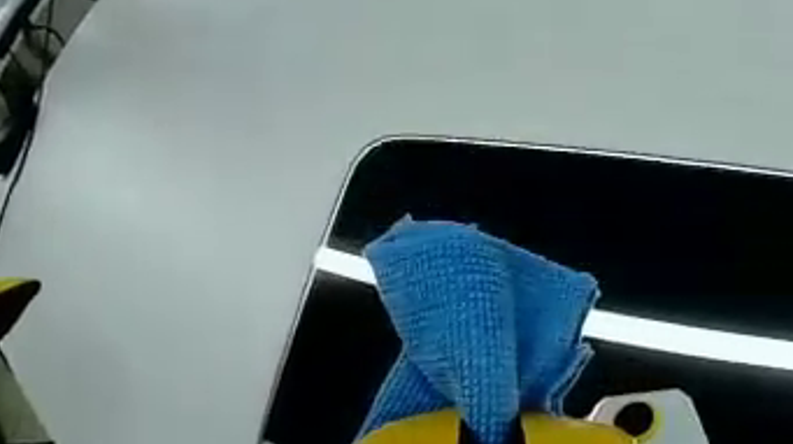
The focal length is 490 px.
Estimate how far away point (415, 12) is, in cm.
23.1
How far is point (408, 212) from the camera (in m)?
0.173
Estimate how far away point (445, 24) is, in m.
0.220
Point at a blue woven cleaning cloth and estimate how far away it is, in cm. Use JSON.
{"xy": [487, 314], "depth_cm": 10.5}
